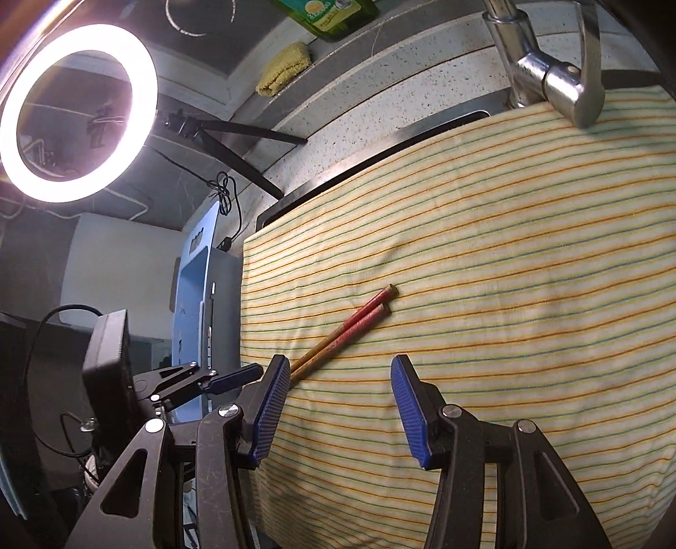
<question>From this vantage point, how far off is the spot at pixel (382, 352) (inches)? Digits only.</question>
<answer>7.0</answer>
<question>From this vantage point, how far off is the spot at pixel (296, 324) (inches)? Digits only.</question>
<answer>9.4</answer>
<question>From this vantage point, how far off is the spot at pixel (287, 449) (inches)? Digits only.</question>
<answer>8.7</answer>
